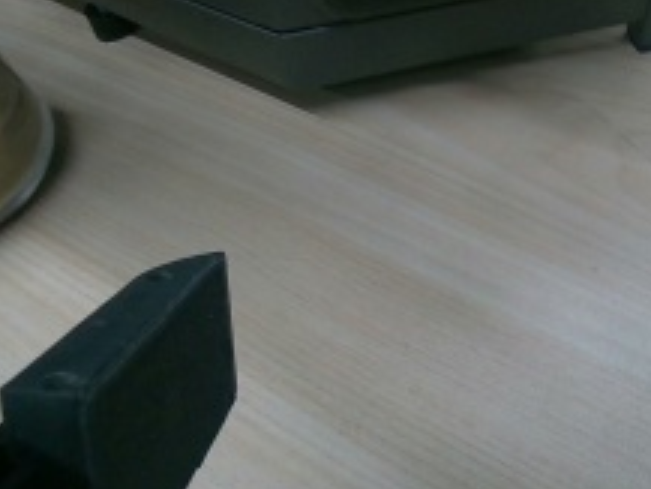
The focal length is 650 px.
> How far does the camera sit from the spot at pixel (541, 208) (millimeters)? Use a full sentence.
The range from the camera to the spot at pixel (541, 208) is 127 mm.
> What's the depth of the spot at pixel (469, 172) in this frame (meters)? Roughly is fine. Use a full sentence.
The camera is separated from the spot at pixel (469, 172) by 0.14 m.
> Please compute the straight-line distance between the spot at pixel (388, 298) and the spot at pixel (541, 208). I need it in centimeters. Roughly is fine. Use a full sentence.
The spot at pixel (541, 208) lies at a distance from the spot at pixel (388, 298) of about 4 cm.
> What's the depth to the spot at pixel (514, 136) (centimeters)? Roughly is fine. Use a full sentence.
The distance between the lens and the spot at pixel (514, 136) is 14 cm.
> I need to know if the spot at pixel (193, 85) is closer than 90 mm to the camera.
no
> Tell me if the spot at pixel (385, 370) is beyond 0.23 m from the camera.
no
